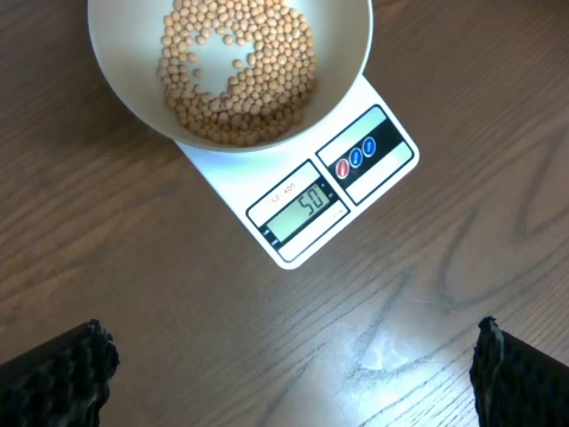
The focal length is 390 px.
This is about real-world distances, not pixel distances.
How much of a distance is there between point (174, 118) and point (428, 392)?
0.300m

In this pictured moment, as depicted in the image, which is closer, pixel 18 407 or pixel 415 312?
pixel 18 407

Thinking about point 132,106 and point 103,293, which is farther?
point 103,293

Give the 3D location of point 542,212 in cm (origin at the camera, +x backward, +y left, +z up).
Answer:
(-33.7, -23.3, 0.1)

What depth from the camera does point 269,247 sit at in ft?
1.006

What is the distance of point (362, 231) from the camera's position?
1.075 ft

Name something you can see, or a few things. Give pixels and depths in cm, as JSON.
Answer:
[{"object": "display", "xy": [306, 204], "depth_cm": 31.0}]

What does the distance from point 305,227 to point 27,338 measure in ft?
0.776

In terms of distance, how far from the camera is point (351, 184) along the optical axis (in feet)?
1.029

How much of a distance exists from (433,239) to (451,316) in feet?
0.224

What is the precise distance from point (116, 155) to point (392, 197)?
234 millimetres

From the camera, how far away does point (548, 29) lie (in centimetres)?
34.8

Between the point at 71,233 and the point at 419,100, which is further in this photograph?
the point at 419,100

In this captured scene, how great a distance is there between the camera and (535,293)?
1.089ft

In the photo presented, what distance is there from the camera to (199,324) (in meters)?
0.316

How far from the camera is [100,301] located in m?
0.313

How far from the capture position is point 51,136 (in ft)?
1.044

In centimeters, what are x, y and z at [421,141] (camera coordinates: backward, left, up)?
(-33.5, -12.1, 6.3)
